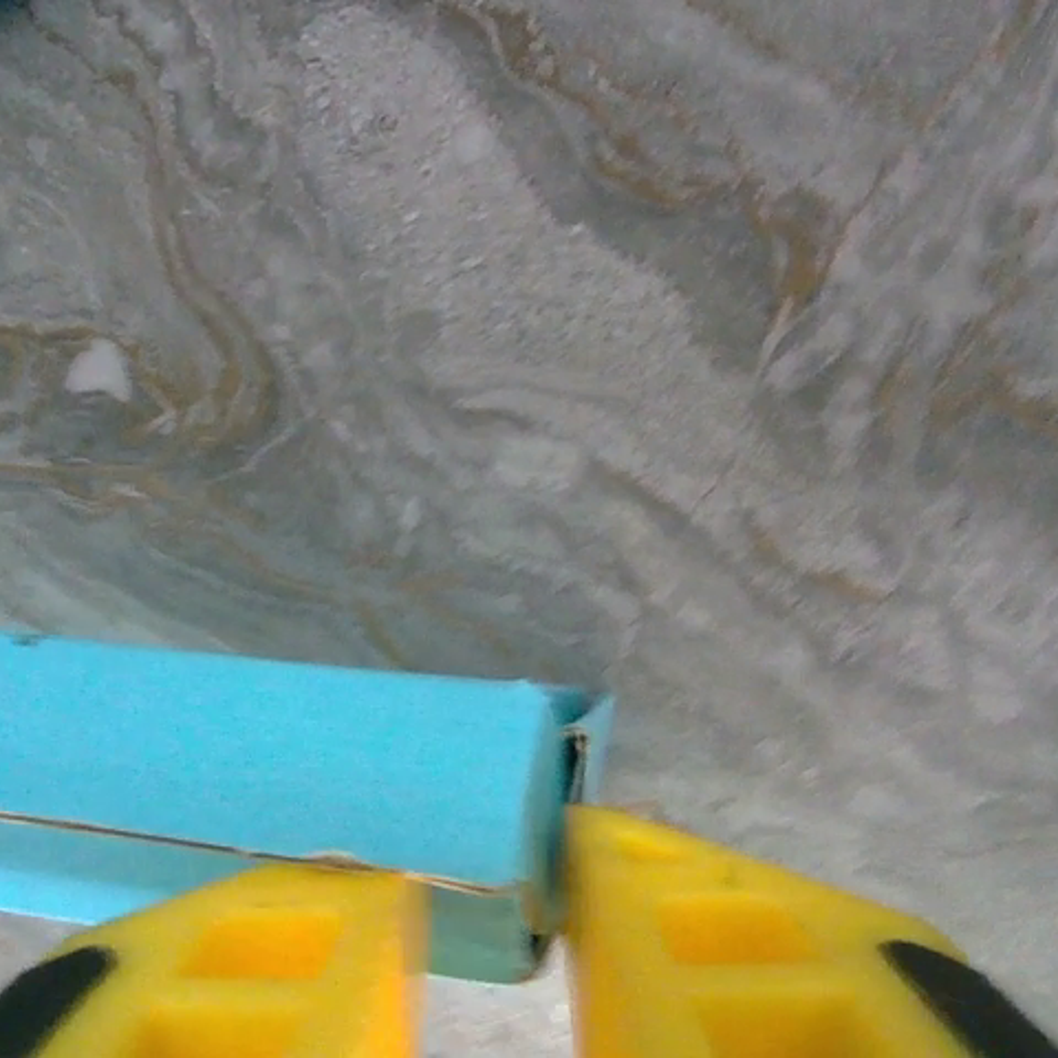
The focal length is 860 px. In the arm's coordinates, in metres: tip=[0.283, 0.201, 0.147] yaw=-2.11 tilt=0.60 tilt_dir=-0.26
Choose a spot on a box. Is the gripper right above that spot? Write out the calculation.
Box: pixel (71, 781)
Where the gripper would land: (497, 855)
Gap right in the image ~ -0.043 m
Gap up in the image ~ 0.009 m
Image right, in the arm's axes = (cos(yaw), sin(yaw)) = (cos(-2.11), sin(-2.11)) = (-0.513, -0.858)
Image up, in the arm's axes = (-sin(yaw), cos(yaw)) = (0.858, -0.513)
Move = gap right * image right + gap up * image up = -0.043 * (-0.513, -0.858) + 0.009 * (0.858, -0.513) = (0.030, 0.032) m
Target = tip + move = (0.283, 0.201) + (0.030, 0.032) = (0.313, 0.233) m
Length of the move = sqrt(0.030**2 + 0.032**2) = 0.044 m
Lined up (within 0.02 m)? 0.044 >= 0.02, so no
